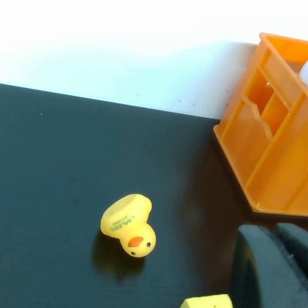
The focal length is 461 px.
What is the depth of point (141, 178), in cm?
48.6
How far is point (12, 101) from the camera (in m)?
0.55
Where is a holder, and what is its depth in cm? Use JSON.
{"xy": [285, 151], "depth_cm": 43.6}
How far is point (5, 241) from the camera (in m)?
0.38
